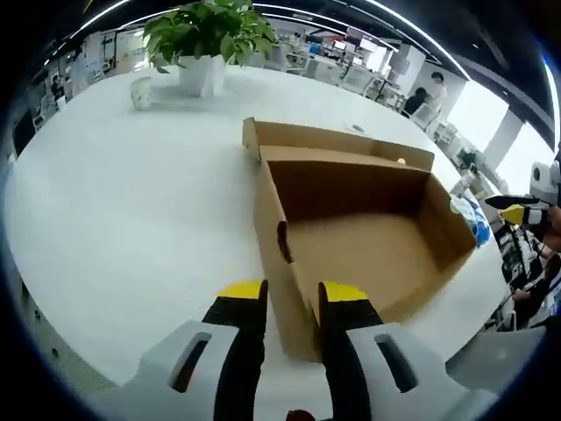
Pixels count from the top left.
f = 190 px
| estimated depth of the brown cardboard shoe box located at (x=368, y=250) | 221 mm |
| greater camera distance (the surface at (x=271, y=71), the round white table located at (x=131, y=219)) | the surface at (x=271, y=71) |
| the surface at (x=203, y=153) distance from viewpoint | 270 mm |
| depth of the surface at (x=159, y=289) | 135 mm |
| spatial distance the brown cardboard shoe box located at (x=368, y=250) to the round white table located at (x=131, y=219) | 307 mm |
| range the surface at (x=287, y=205) to the surface at (x=159, y=289) | 167 mm |
| camera range to the surface at (x=285, y=74) | 808 mm |
